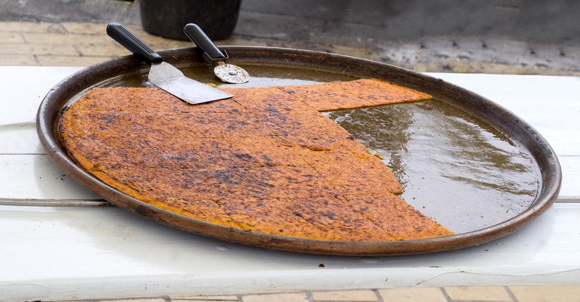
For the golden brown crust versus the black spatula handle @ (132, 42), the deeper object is the black spatula handle.
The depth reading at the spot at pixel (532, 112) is 5 feet.
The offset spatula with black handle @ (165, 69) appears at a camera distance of 5 feet.
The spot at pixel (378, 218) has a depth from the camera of 4 feet.
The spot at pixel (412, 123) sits 5 feet from the camera.
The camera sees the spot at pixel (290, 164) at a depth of 4 feet.
